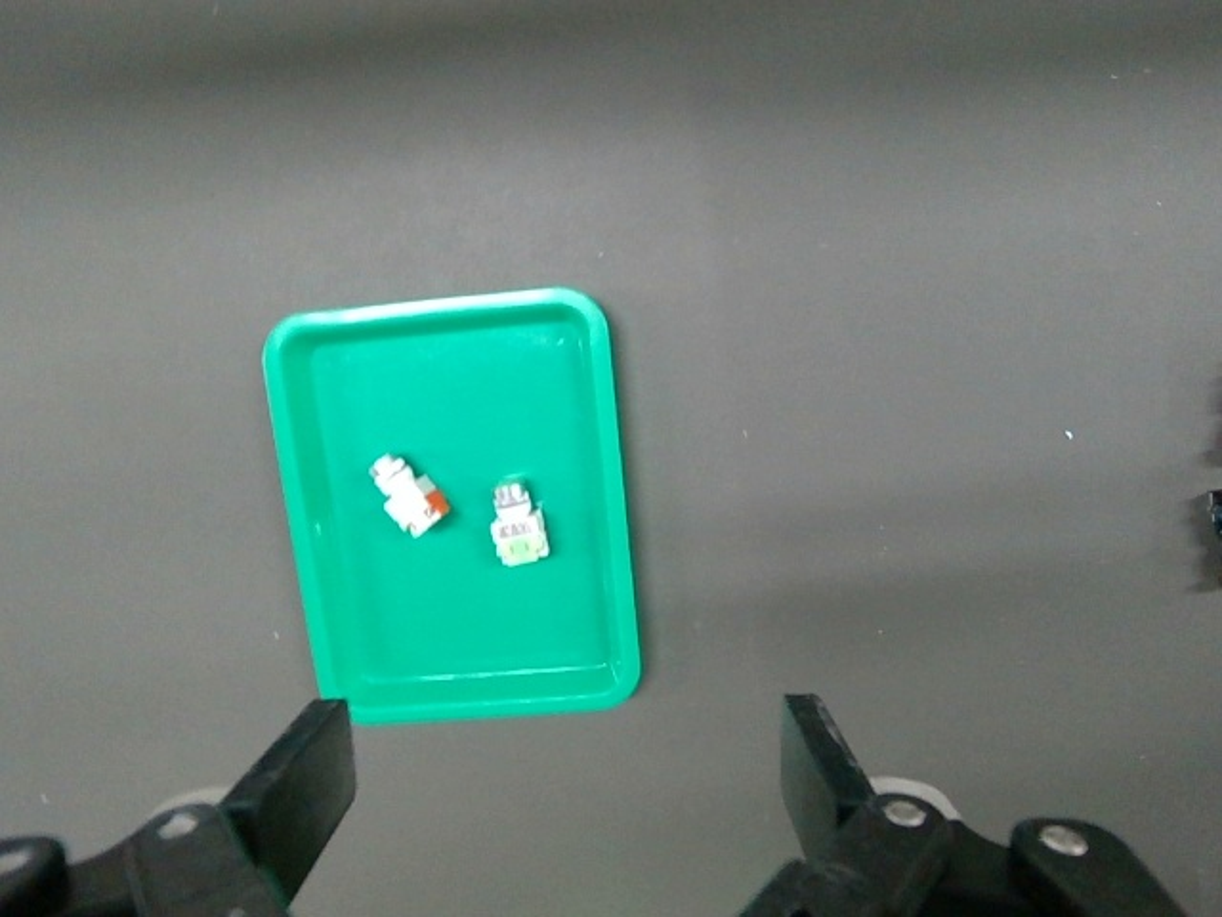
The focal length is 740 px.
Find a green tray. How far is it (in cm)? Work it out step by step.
Pixel: (489, 390)
Opposite edges: (431, 300), (472, 715)
Size in pixels = √((472 − 431)² + (715 − 300)²) = 417 px
True size ≈ 33.1 cm
Distance from the camera = focal length × true size ÷ size in pixels = 740 × 33.1 ÷ 417 = 58.7 cm
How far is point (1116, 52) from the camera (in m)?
0.519
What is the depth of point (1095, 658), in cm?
59.5
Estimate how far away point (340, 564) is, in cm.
60.6
